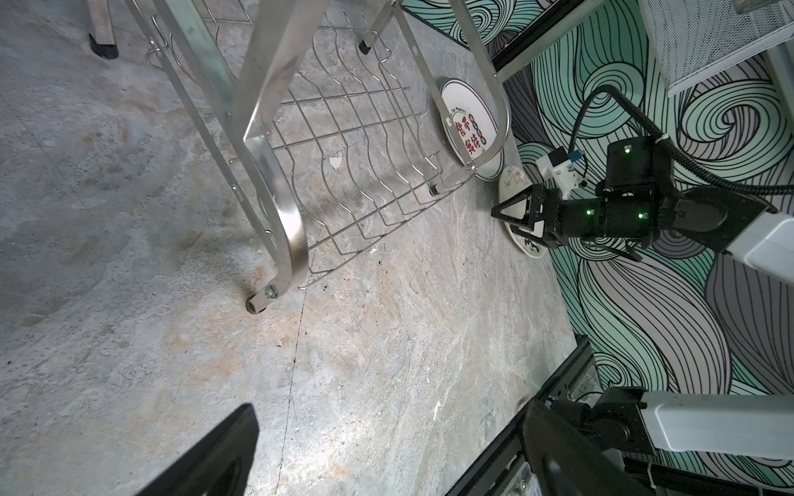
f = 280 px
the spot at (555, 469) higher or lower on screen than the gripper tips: lower
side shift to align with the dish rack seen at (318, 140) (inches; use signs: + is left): 3.3
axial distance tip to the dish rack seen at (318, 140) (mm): 297
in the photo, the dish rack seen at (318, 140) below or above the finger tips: above
